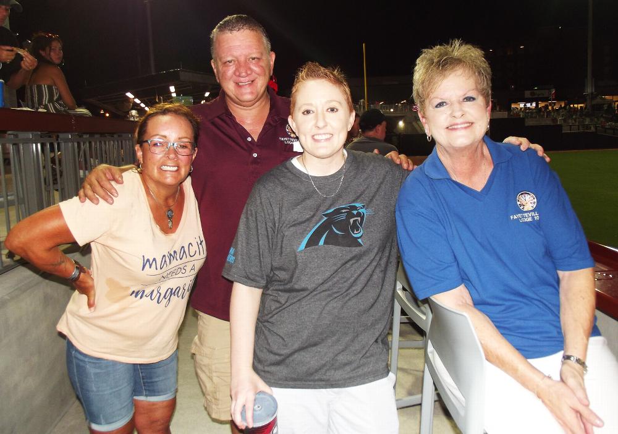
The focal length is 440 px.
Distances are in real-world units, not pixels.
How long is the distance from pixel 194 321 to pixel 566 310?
3916 mm

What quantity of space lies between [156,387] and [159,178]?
1.08 metres

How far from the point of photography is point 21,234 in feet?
6.31

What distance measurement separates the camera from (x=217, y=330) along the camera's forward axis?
2.37 meters

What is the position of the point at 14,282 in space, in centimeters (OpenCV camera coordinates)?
(-174, 39, 259)

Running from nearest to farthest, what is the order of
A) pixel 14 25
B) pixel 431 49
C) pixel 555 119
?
pixel 431 49
pixel 14 25
pixel 555 119

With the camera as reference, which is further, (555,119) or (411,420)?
(555,119)

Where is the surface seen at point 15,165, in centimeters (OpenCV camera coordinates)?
(-190, -33, 283)

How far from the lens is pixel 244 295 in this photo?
5.46 ft

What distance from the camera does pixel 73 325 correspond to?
2078 millimetres

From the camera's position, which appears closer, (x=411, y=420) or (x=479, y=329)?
(x=479, y=329)

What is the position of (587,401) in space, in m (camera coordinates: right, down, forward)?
(0.97, 0.64, 1.53)

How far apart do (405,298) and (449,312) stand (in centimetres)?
134

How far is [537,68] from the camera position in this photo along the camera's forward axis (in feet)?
165

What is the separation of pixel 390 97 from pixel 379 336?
4919cm

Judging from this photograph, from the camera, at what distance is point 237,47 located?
2.39 m

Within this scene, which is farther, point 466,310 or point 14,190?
point 14,190

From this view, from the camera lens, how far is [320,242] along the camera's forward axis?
164 centimetres

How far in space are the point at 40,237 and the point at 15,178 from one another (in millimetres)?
1164

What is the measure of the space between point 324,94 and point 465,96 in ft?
2.01

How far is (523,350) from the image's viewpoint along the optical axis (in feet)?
5.69

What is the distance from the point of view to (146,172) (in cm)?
213

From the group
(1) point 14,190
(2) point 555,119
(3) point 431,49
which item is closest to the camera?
(3) point 431,49
